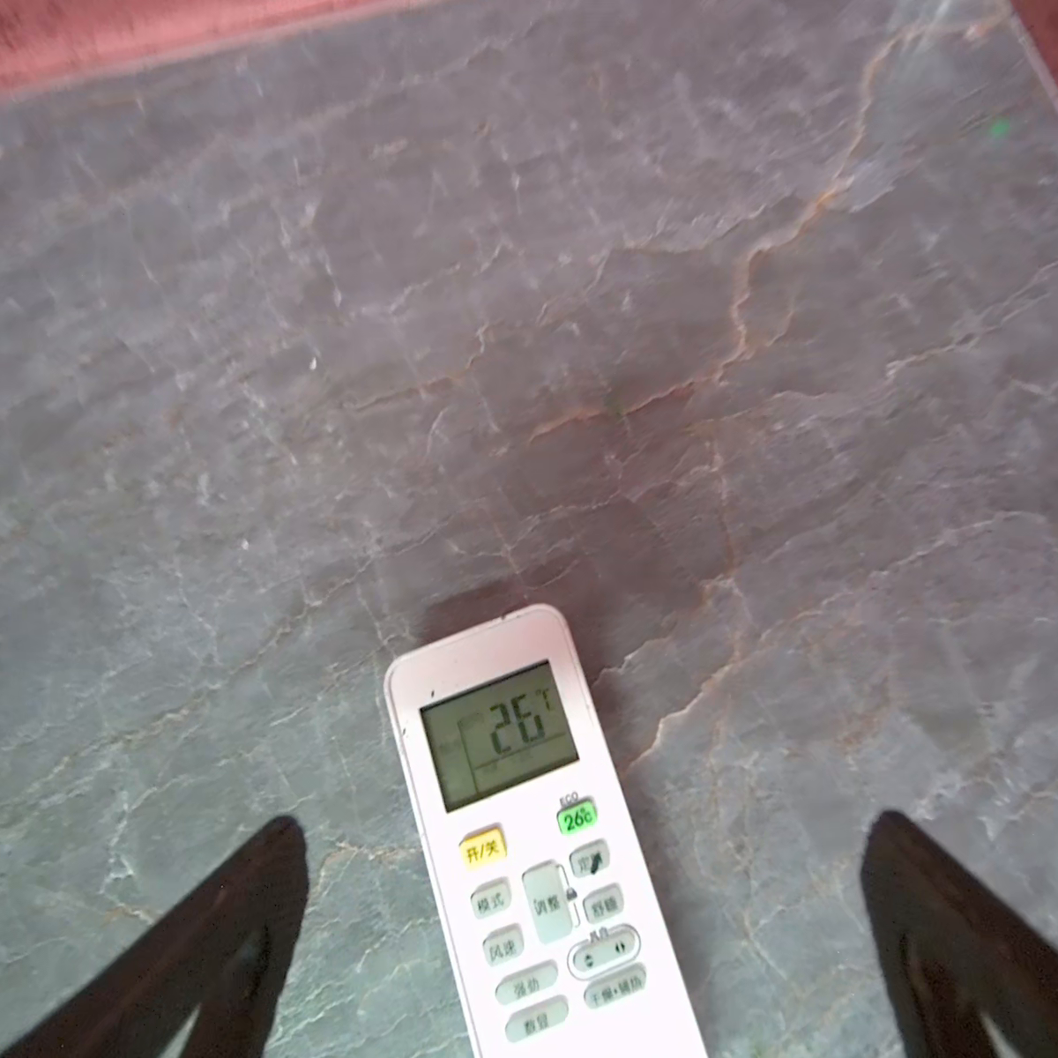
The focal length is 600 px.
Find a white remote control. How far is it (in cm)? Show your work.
Position in the image: (565, 967)
Opposite edges: (434, 890), (632, 827)
Size in pixels = sqrt((632 - 434)^2 + (890 - 827)^2) = 208 px
Real size: about 5.5 cm
Distance = focal length * real size / size in pixels = 600 * 5.5 / 208 = 15.9 cm
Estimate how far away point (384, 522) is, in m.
0.195
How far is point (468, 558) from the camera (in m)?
0.192
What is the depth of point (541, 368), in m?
0.207
